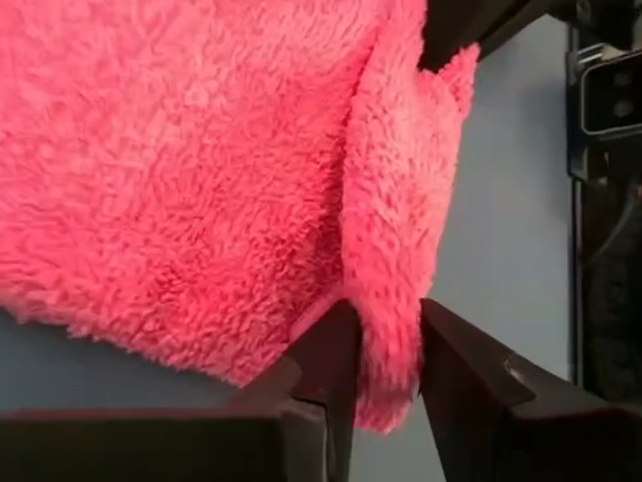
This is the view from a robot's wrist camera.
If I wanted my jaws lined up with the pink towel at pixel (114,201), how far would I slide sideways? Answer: 66 mm left
